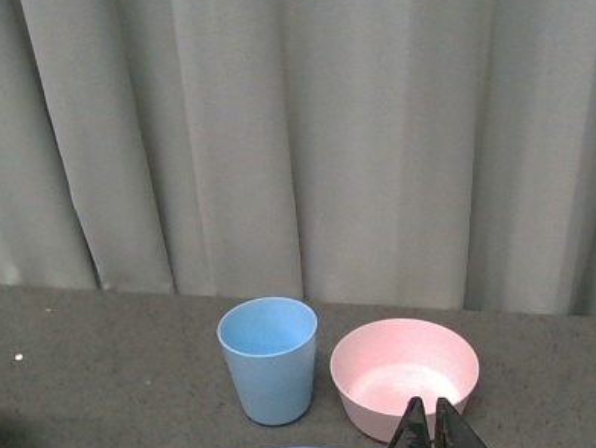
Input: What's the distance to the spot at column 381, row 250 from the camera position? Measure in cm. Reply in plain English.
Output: It's about 60.2 cm away.
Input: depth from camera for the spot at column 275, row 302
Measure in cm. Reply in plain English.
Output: About 50.3 cm.
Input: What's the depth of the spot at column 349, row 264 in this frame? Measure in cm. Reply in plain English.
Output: Its depth is about 62.2 cm.
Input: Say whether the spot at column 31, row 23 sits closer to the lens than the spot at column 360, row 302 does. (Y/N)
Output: Y
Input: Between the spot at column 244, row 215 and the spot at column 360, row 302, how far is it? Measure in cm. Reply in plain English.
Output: Just about 15.3 cm.
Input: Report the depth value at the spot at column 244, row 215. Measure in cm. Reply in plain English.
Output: The depth is 60.6 cm.
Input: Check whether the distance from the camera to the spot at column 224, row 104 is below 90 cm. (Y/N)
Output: Y
